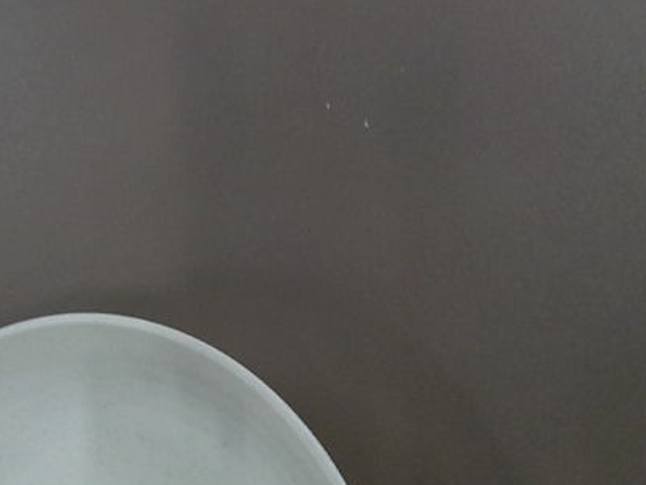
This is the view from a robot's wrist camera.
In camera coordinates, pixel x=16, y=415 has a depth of 23.8 centimetres.
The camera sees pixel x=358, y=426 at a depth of 21.3 centimetres.
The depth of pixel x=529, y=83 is 22.3 centimetres.
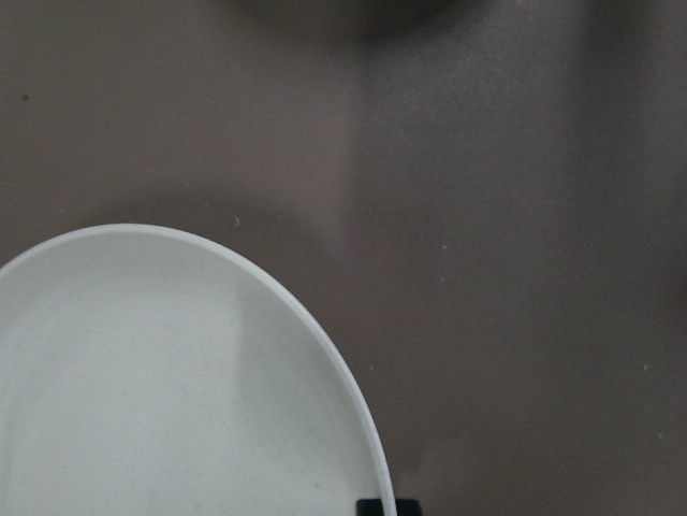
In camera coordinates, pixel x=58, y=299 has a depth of 20.3 centimetres.
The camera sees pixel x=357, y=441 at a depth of 18.2 centimetres.
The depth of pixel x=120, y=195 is 21.5 centimetres.
